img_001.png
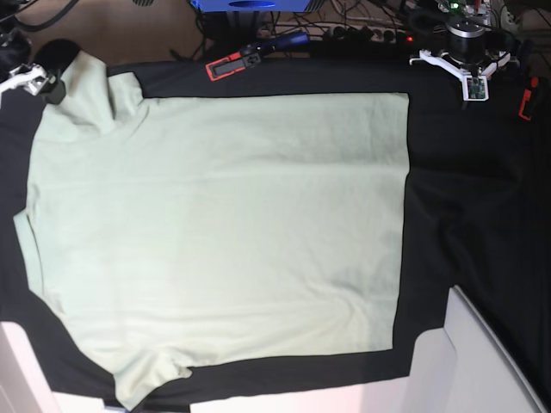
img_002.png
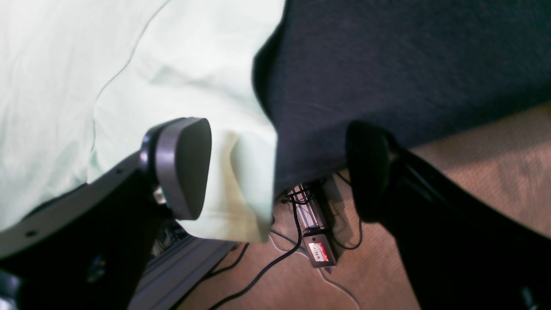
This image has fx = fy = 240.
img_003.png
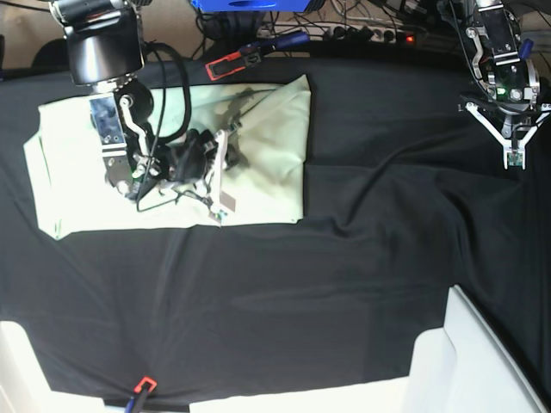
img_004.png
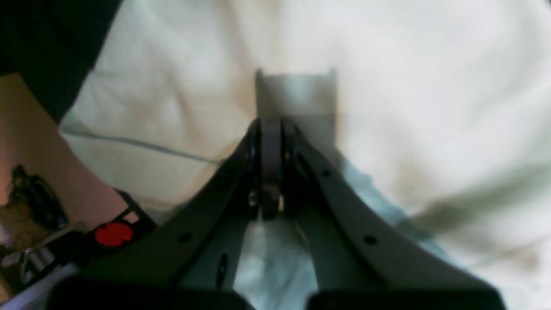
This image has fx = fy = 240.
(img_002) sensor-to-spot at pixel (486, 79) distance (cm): 9.1
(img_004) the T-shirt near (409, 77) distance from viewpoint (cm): 9.9
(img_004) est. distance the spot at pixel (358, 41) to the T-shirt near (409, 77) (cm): 2.6
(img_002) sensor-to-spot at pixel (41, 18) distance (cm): 18.3
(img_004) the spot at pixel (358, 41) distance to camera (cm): 10.1
